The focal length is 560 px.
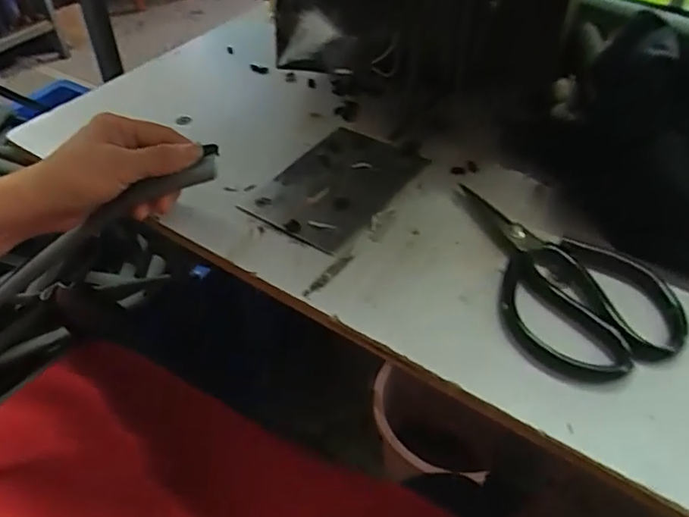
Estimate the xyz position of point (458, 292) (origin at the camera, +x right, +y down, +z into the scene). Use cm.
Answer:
(7.5, 2.3, 37.7)

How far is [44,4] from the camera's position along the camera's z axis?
1.963m

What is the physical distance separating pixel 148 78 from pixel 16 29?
5.715 feet

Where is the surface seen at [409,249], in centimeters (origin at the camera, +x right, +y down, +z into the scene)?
(4.6, -0.7, 40.6)

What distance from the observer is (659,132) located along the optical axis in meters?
0.412

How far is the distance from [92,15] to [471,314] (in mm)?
1068

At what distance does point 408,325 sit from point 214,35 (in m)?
0.465

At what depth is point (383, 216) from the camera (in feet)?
1.415

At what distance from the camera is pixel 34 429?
17.63 inches

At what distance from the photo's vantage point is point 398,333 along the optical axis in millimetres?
350

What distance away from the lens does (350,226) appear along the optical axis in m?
0.421

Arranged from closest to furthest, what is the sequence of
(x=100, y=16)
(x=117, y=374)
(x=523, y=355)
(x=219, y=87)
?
(x=523, y=355) < (x=117, y=374) < (x=219, y=87) < (x=100, y=16)

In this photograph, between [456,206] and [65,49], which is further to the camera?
[65,49]

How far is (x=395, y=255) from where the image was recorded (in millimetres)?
401

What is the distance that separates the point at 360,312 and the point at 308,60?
0.164 metres

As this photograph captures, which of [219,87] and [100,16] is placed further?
[100,16]

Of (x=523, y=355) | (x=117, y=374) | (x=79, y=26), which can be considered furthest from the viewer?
(x=79, y=26)

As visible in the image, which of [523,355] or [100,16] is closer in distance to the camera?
[523,355]

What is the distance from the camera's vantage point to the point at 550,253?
15.62 inches

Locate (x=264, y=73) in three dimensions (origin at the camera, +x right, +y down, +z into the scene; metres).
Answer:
(-0.087, -0.201, 0.603)

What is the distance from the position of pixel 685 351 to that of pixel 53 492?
44.0 cm

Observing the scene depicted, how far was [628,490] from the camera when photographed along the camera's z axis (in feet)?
0.960

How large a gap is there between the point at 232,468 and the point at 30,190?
29.4 centimetres
